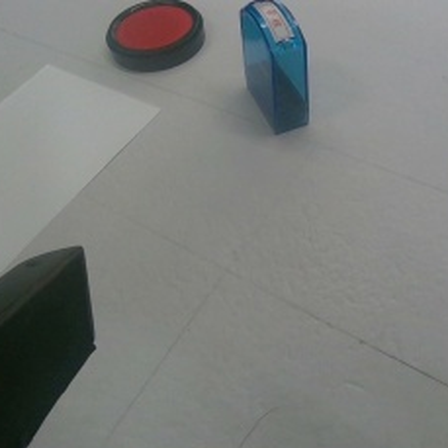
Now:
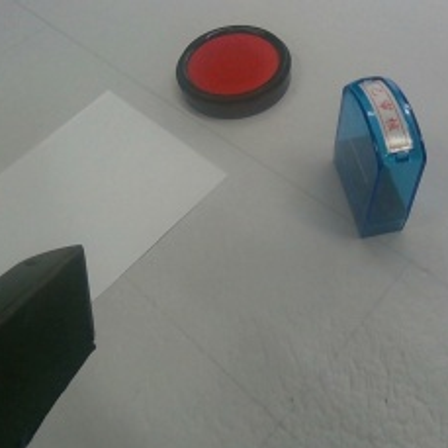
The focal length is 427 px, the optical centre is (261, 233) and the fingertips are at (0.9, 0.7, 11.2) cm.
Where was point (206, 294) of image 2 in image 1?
[153, 194]
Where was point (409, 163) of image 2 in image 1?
[294, 48]
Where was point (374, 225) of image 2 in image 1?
[284, 123]
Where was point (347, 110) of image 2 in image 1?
[245, 28]
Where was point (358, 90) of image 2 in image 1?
[252, 8]
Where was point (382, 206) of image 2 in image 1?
[287, 107]
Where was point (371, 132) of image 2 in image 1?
[265, 39]
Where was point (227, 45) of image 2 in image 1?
[148, 15]
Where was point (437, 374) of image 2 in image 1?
[360, 223]
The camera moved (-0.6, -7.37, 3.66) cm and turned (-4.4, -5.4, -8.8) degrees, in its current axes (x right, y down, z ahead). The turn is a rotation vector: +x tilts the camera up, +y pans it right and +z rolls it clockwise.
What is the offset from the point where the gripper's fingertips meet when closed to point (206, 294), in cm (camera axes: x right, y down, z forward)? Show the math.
In image 1: (153, 194)
Lens distortion: small
With the camera's turn undone = (153, 194) rotated by (4.4, 5.4, 8.8) degrees = (203, 149)
Parallax in y = 149 - 294 = -145 px
Pixels from centre = 149 - 233 = -84 px
Depth = (focal length · move down - pixels from centre · move ahead) / parallax = (427 · (-7.37) - (-84) · 3.66) / (-145) = (-3146.99 - (-307.44)) / (-145) = -2839.55 / (-145) = 19.6 cm
Right of the camera = (x - centre x) · depth / focal length = (206 - 261) · 19.6 / 427 = -2.5 cm
Down from the camera = (y - centre y) · depth / focal length = (294 - 233) · 19.6 / 427 = 2.8 cm
From the fingertips = (right, down, depth) - fingertips = (-2.5, 2.8, 19.6) - (0.9, 0.7, 11.2) = (-3.4, 2.1, 8.4) cm
Between the fingers? no
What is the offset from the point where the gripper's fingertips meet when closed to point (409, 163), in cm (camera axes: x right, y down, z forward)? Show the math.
In image 1: (294, 48)
Lens distortion: small
With the camera's turn undone = (294, 48) rotated by (4.4, 5.4, 8.8) degrees = (369, 15)
Parallax in y = 15 - 163 = -148 px
Pixels from centre = 15 - 233 = -218 px
Depth = (focal length · move down - pixels from centre · move ahead) / parallax = (427 · (-7.37) - (-218) · 3.66) / (-148) = (-3146.99 - (-797.88)) / (-148) = -2349.11 / (-148) = 15.9 cm
Right of the camera = (x - centre x) · depth / focal length = (409 - 261) · 15.9 / 427 = 5.5 cm
Down from the camera = (y - centre y) · depth / focal length = (163 - 233) · 15.9 / 427 = -2.6 cm
From the fingertips = (right, down, depth) - fingertips = (5.5, -2.6, 15.9) - (0.9, 0.7, 11.2) = (4.6, -3.3, 4.7) cm
Between the fingers? no
